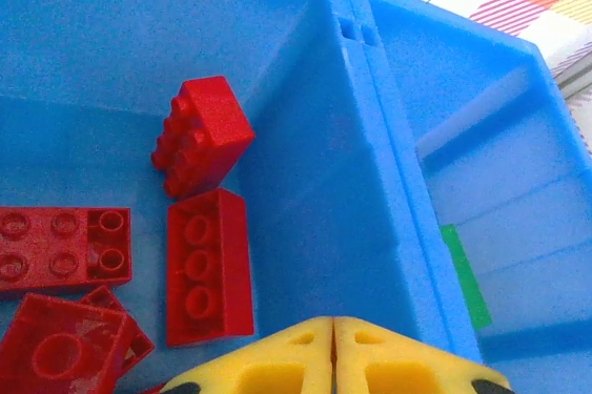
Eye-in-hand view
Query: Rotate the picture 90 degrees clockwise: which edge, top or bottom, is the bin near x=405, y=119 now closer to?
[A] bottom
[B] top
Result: A
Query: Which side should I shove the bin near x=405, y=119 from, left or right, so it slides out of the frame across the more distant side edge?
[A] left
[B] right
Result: B
